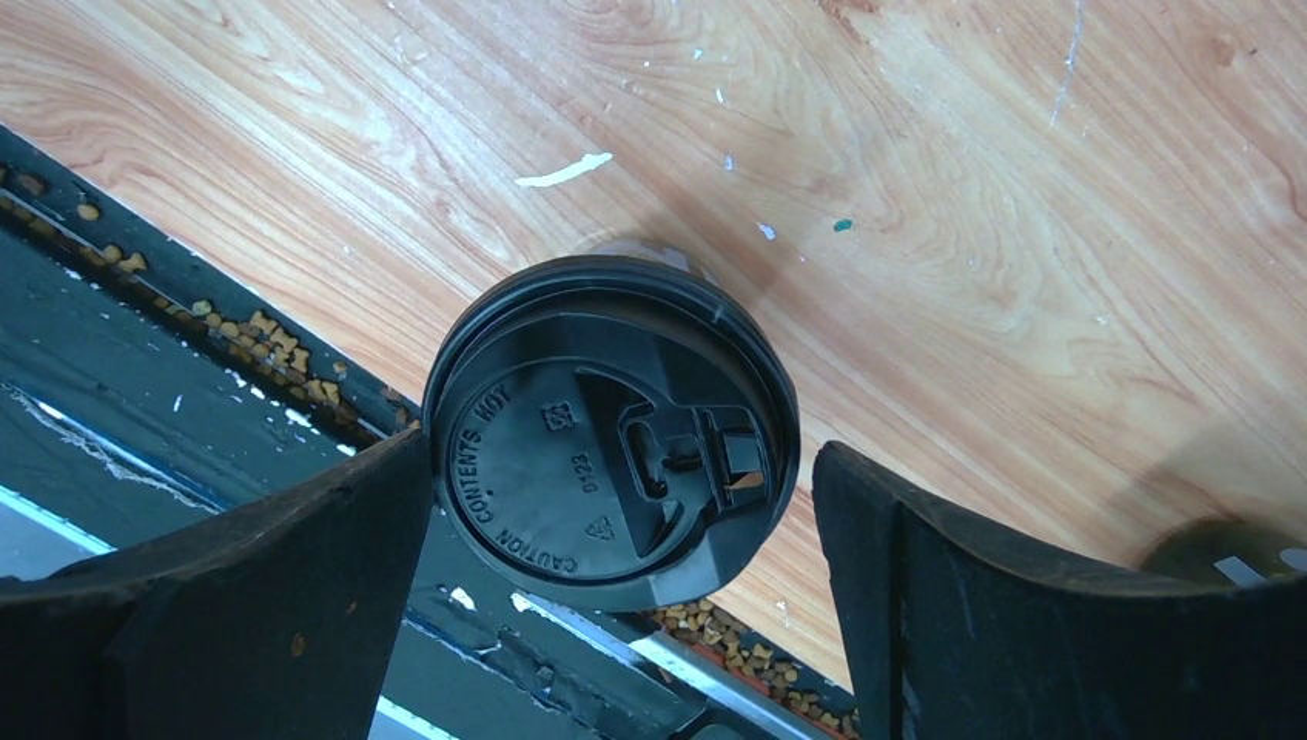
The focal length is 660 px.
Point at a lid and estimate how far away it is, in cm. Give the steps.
Position in the image: (614, 427)
Opposite edges: (432, 433), (796, 433)
Size in the image = 796 - 432 = 364 px
Actual size ≈ 8.2 cm
Depth = focal length · actual size / size in the image = 660 · 8.2 / 364 = 14.9 cm
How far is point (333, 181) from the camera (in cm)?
23.0
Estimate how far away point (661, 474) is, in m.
0.148
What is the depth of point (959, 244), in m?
0.223
